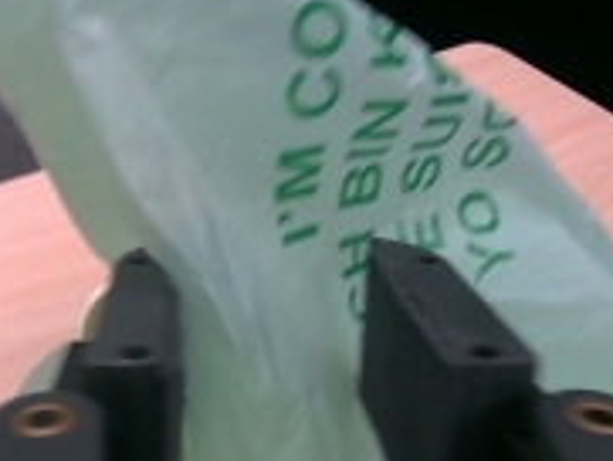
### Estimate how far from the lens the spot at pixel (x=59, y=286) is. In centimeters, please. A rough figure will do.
Estimated at 37 centimeters.

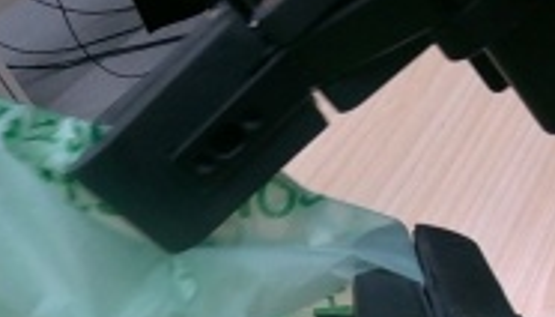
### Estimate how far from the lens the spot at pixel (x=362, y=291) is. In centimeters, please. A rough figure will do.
Estimated at 9 centimeters.

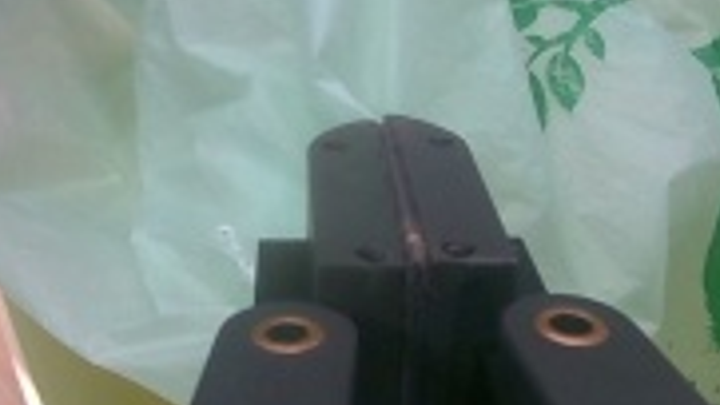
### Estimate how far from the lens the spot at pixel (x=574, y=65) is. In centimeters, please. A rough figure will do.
Estimated at 16 centimeters.

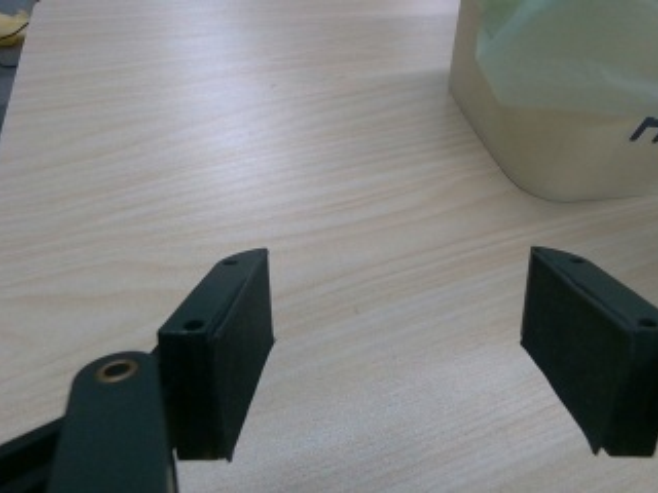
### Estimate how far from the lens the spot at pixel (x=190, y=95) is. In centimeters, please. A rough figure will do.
Estimated at 29 centimeters.

